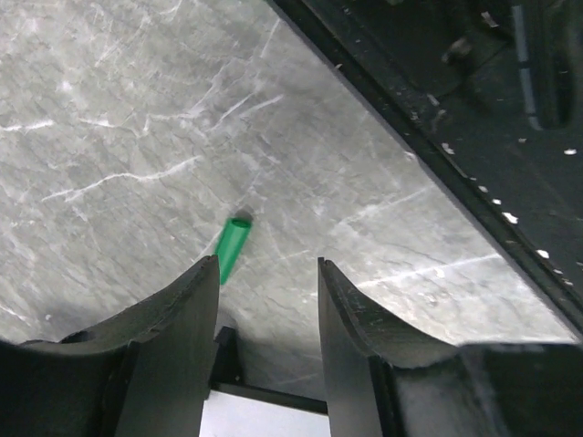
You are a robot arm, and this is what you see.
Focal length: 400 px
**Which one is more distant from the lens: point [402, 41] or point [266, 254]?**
Point [266, 254], I'd say.

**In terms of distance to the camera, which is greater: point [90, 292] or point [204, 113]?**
Point [90, 292] is farther.

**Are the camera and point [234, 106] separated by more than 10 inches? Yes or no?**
no

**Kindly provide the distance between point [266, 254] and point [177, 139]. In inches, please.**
~3.1 inches

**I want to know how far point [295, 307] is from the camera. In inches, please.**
8.5 inches or so.

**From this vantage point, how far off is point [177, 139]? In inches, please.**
8.2 inches from the camera.

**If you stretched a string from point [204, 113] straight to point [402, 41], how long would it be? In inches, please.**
3.9 inches

